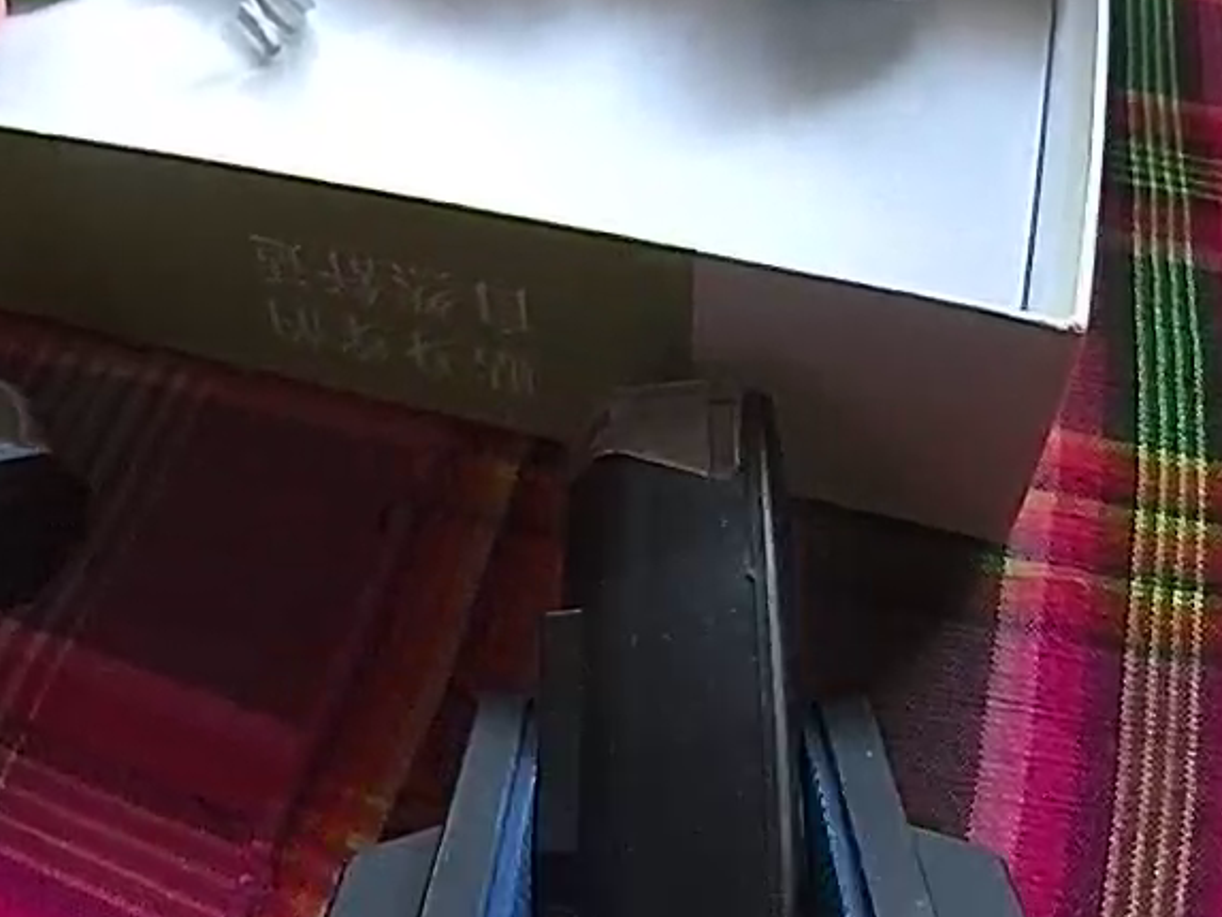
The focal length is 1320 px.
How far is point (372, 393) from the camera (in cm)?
15.5
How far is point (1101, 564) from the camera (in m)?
0.144
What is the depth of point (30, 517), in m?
0.129
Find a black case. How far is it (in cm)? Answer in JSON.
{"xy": [685, 721], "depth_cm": 10.3}
